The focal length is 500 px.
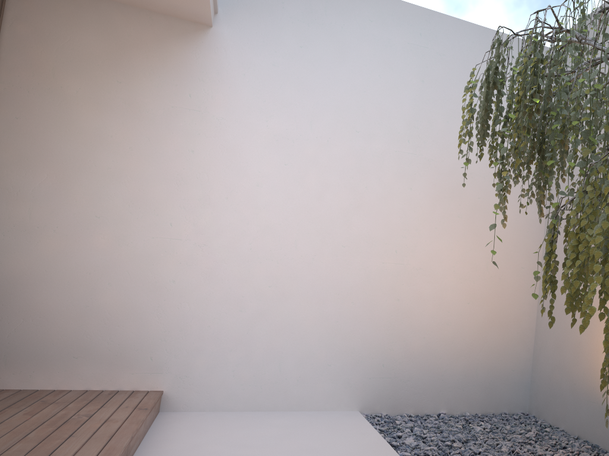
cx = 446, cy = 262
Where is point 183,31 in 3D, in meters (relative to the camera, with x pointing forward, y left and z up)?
(3.35, 1.78, 1.54)

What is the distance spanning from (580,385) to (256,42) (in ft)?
11.2

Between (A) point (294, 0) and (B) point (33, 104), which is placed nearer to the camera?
(B) point (33, 104)

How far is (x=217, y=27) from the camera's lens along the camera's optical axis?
343 cm

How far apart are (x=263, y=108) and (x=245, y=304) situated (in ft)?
4.54

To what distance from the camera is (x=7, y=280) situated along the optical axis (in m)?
2.96

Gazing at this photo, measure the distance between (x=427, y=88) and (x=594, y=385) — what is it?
263 cm

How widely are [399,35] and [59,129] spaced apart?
2380 mm

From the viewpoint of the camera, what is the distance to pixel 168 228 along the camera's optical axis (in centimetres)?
328

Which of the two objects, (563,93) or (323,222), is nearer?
(563,93)

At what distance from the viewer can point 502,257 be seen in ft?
13.9

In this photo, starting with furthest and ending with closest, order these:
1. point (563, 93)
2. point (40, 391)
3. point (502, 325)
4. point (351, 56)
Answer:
1. point (502, 325)
2. point (351, 56)
3. point (40, 391)
4. point (563, 93)

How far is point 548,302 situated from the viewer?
13.8 ft

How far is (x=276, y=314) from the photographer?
139 inches

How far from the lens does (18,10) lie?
3.01m

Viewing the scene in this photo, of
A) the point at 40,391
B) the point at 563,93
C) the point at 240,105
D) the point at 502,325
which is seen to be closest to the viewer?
the point at 563,93

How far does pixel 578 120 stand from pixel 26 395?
11.0ft

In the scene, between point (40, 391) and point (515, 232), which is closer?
point (40, 391)

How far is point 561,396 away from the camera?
3.89 m

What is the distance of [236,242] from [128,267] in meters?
0.66

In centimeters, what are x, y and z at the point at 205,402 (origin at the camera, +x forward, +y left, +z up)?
(334, 158, -94)

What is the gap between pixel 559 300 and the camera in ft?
13.3

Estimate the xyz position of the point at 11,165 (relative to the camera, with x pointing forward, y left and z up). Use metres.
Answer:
(2.98, 2.59, 0.58)
